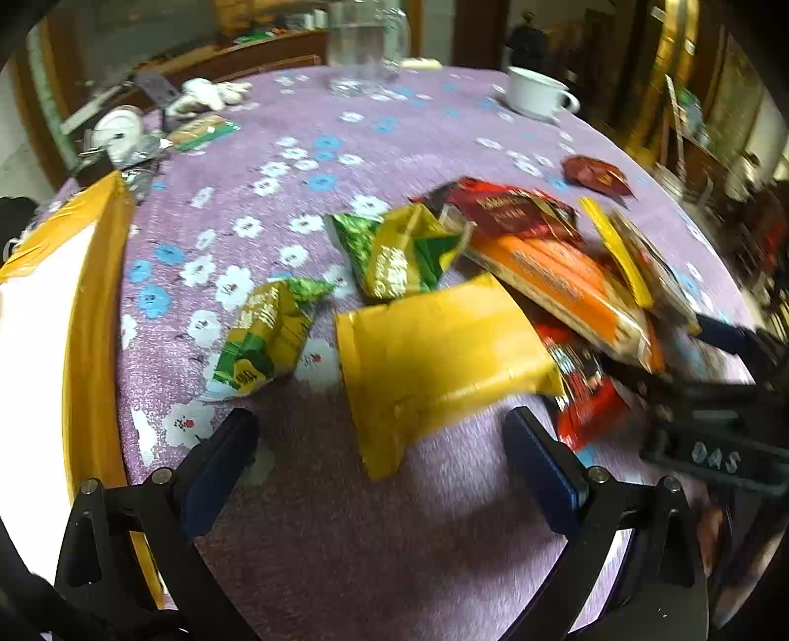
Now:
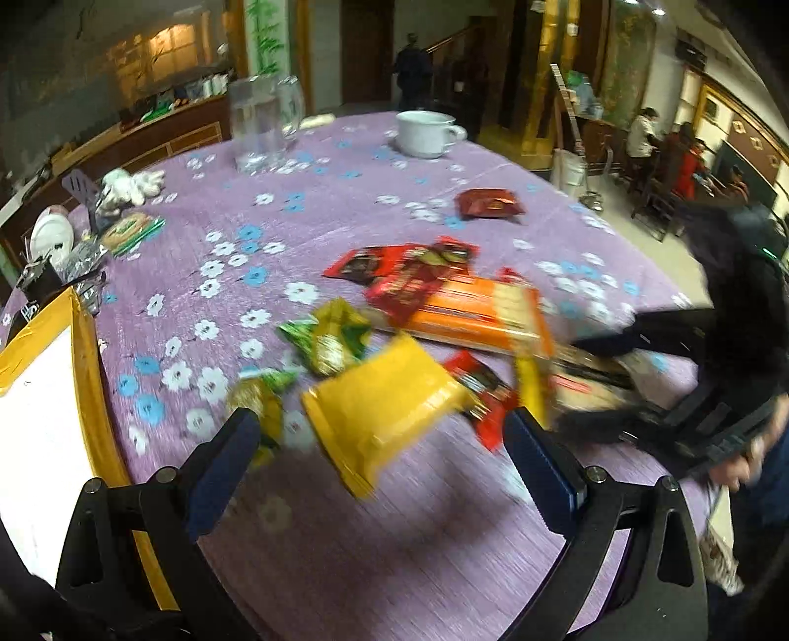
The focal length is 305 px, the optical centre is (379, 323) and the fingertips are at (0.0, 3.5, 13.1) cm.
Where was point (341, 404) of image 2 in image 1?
[387, 341]
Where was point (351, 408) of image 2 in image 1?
[398, 348]
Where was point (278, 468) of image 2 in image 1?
[275, 407]
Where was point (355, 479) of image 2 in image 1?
[376, 449]
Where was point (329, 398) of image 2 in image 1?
[371, 329]
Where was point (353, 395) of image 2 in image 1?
[406, 331]
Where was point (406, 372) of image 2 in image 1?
[484, 316]
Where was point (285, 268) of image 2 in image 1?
[358, 181]
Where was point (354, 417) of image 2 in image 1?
[398, 362]
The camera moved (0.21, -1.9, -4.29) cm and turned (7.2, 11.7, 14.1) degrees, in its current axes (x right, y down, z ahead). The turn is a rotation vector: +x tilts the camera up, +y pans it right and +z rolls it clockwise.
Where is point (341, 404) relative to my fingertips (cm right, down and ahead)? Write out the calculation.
Same point in image 1: (387, 341)
Lens distortion: too large to triangulate
Depth ≈ 14.8 cm
Right of the camera ≈ -1.9 cm
Down from the camera ≈ 4.1 cm
From the fingertips = (right, down, depth) - fingertips = (-1.9, 4.1, 14.8) - (0.0, 3.5, 13.1) = (-1.9, 0.6, 1.7) cm
Between the fingers? no
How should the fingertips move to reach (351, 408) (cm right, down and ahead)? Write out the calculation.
Same point in image 1: (398, 348)
Lens distortion: too large to triangulate
Depth ≈ 14.5 cm
Right of the camera ≈ -1.4 cm
Down from the camera ≈ 4.2 cm
From the fingertips = (right, down, depth) - fingertips = (-1.4, 4.2, 14.5) - (0.0, 3.5, 13.1) = (-1.4, 0.7, 1.4) cm
Between the fingers? maybe
